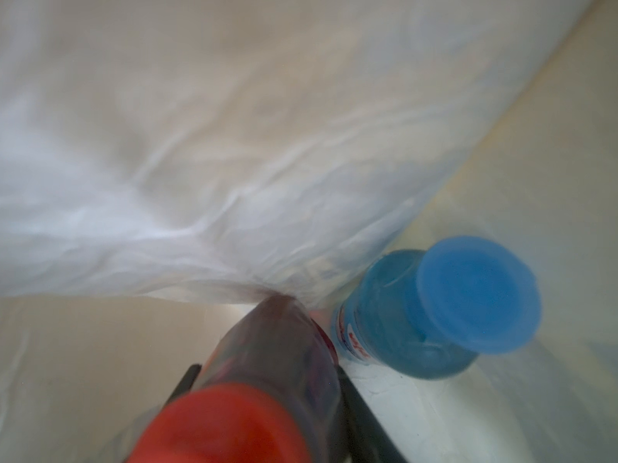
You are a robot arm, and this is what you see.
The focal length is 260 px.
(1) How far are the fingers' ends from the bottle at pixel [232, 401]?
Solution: About 4.7 cm
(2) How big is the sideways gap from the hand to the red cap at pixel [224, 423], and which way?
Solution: 1.0 cm to the left
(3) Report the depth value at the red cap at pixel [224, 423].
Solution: About 5.1 cm
